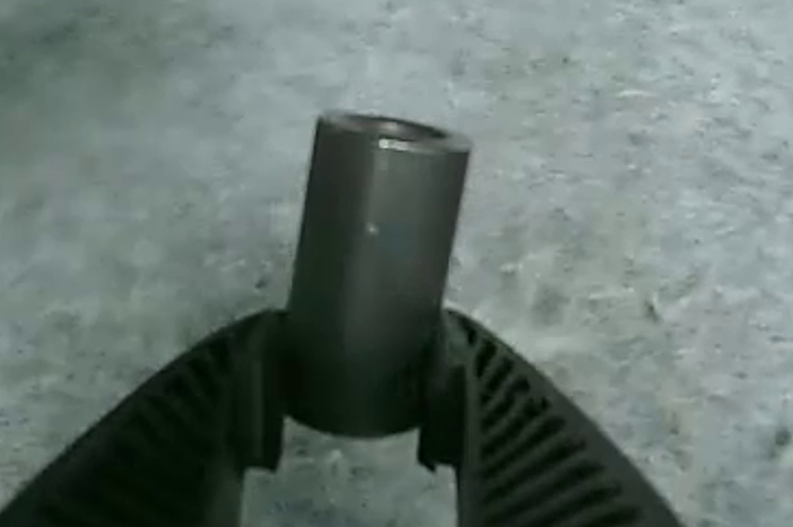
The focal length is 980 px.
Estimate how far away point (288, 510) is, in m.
0.199
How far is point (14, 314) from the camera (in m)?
0.233
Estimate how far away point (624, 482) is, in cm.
9.4
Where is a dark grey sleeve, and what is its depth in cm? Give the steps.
Pixel: (375, 262)
Endpoints: (295, 264), (443, 289)
Span in pixels = sqrt((443 - 295)^2 + (289 - 264)^2) = 150 px
Actual span ≈ 1.9 cm
Distance from the camera = focal length * actual span / span in pixels = 980 * 1.9 / 150 = 12.4 cm
